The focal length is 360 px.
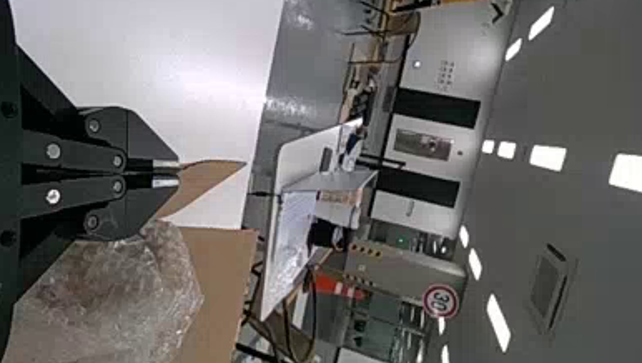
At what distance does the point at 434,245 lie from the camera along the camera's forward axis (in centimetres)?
989.6

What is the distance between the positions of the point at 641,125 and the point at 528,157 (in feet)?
8.963

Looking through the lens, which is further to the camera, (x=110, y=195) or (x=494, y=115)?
(x=494, y=115)

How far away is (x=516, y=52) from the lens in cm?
809.5

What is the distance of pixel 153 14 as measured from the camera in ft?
1.113

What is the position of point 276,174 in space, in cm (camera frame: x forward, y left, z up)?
(103.7, 12.6, 2.2)

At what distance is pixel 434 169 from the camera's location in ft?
31.668

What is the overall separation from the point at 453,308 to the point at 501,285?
1.156 metres

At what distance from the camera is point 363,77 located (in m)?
5.239

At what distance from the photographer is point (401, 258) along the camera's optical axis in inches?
312.78

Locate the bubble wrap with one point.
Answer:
(112,292)

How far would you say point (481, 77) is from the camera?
29.757 ft

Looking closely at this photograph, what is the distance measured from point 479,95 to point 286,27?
7880mm

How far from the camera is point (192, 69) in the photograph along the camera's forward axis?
0.408 metres

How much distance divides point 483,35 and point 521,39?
1246 mm

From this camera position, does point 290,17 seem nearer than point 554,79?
Yes

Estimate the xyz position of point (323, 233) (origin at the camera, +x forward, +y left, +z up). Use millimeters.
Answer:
(1571, -11, -227)

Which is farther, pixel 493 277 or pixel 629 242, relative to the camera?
pixel 493 277
